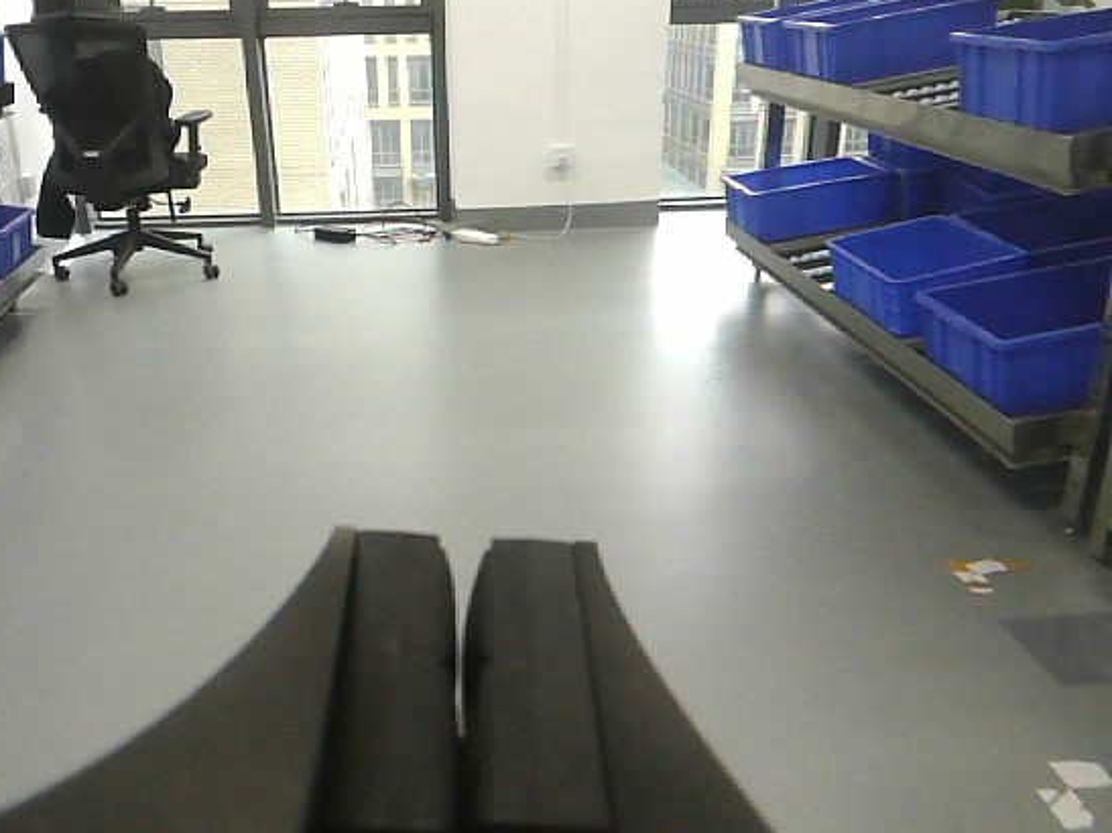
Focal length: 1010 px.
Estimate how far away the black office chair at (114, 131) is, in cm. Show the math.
Actual size ≈ 57.6 cm
Endpoints: (54, 140), (209, 117)
Size in pixels = √((209 − 54)² + (140 − 117)²) = 157 px
Distance = focal length × actual size ÷ size in pixels = 1010 × 57.6 ÷ 157 = 370.5 cm
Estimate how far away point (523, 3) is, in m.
4.13
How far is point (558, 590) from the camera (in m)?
0.10
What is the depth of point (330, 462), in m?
2.32
